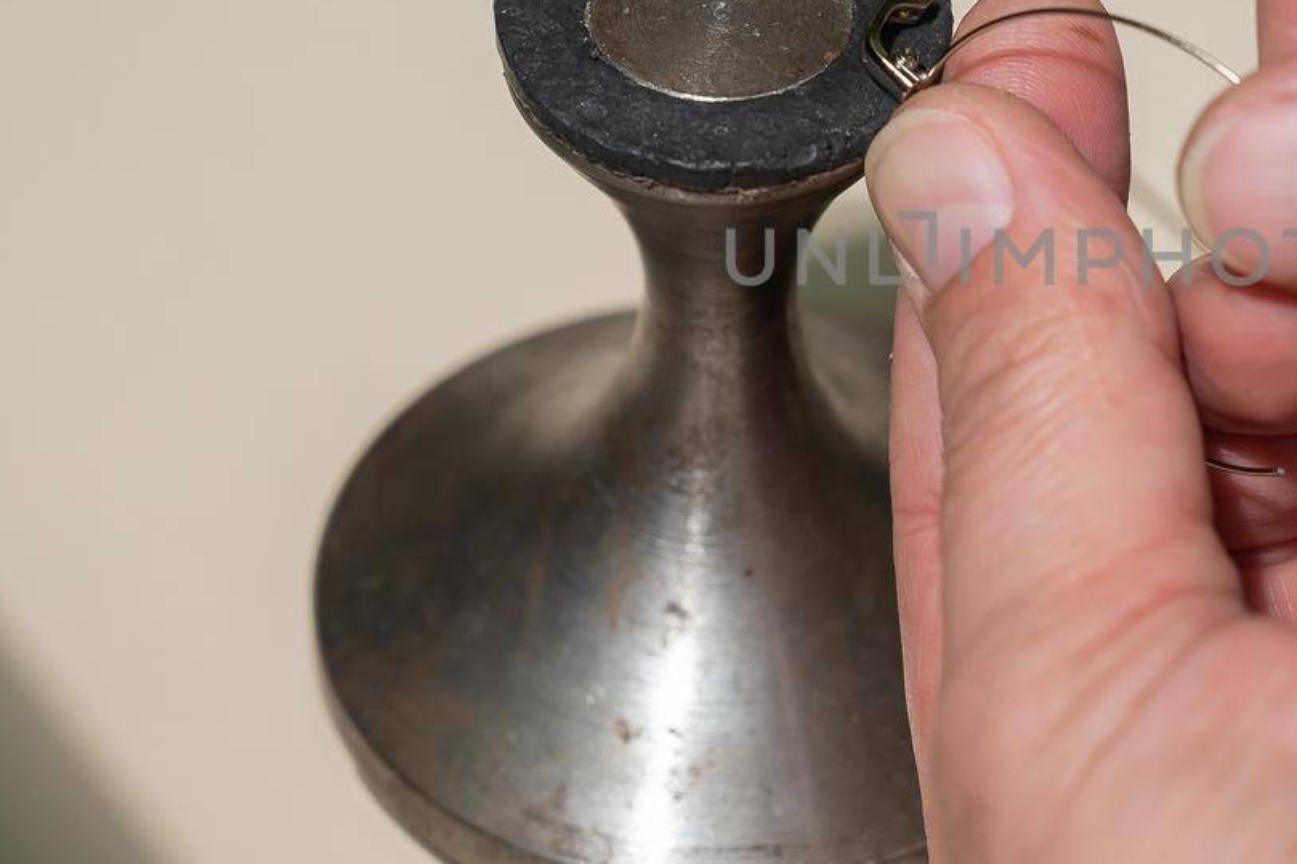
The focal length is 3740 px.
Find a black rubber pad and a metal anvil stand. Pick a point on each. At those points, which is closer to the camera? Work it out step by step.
Black rubber pad: at (677, 121), depth ≈ 33.7 cm
Metal anvil stand: at (661, 457), depth ≈ 38.5 cm
Compare the depths: 33.7 < 38.5
Closer to the camera: black rubber pad
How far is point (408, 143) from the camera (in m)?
0.456
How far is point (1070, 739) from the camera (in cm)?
31.7
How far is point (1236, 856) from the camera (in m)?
0.308
